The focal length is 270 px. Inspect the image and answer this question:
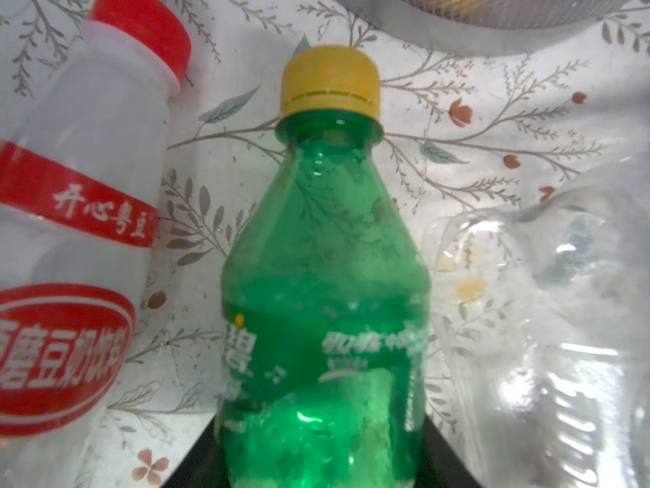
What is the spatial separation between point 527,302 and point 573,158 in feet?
0.219

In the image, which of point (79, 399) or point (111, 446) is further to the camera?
point (111, 446)

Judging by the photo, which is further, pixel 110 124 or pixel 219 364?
pixel 219 364

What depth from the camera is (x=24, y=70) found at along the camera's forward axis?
0.109m

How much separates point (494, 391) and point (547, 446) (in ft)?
0.116

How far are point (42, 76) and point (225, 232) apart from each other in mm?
96

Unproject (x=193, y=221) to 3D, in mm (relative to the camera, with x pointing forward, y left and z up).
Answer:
(115, 56, 9)

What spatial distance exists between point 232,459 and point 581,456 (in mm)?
162

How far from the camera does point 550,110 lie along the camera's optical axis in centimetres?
13.1

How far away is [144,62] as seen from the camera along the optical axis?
0.294 ft

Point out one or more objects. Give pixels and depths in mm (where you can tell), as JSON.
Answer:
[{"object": "white red-labelled bottle", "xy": [53, 212], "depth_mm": 70}, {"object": "crumpled clear bottle", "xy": [560, 316]}, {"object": "green bottle", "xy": [323, 296]}]

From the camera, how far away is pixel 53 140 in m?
0.073

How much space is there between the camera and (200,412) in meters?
0.114

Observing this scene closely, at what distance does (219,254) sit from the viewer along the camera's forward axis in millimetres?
116

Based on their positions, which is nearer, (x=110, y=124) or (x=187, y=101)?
(x=110, y=124)

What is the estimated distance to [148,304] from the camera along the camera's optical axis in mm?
113

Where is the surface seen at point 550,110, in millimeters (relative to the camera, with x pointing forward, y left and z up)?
(131, -105, 58)

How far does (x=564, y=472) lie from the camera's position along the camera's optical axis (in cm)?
12.9
